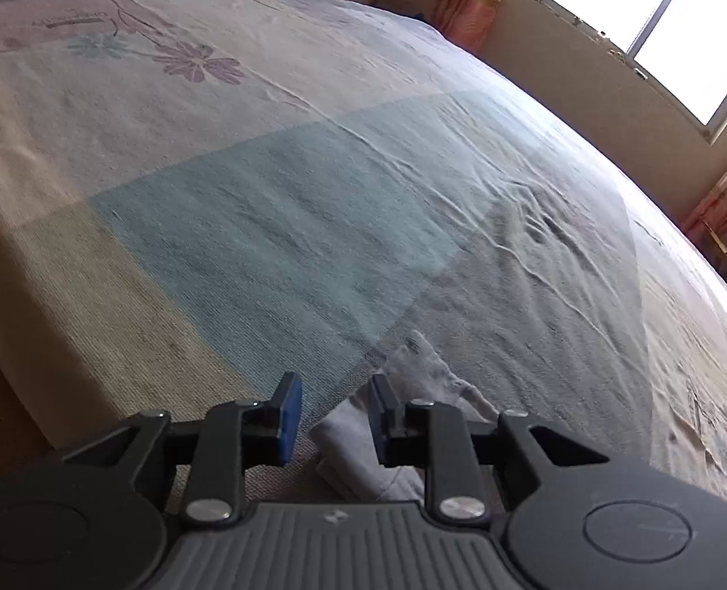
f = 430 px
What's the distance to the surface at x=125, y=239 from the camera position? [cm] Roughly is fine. 20 cm.
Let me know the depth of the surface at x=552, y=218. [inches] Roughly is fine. 20 in.
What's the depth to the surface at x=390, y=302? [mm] 264 mm.
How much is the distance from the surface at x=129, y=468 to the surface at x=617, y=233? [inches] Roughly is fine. 29 in.
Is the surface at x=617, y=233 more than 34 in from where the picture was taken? No.
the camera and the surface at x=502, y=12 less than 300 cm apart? Yes.
